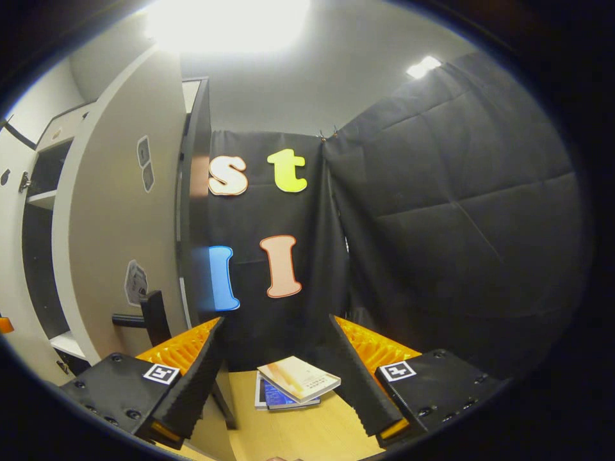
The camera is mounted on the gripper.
From the lens, pixel column 303, row 317 is about 90.6 cm away.
The distance between the lens and pixel column 420, row 292 is 57.3 cm.
The range from the camera to pixel column 382, row 300 is 75.3 cm.
When pixel column 255, row 83 and pixel column 216, row 227 are compared by distance to the camera, the closer is pixel column 216, row 227.
Pixel column 352, row 111 appears at a camera distance of 109.2 cm.
The image puts pixel column 248, row 335 at a depth of 72.9 cm.
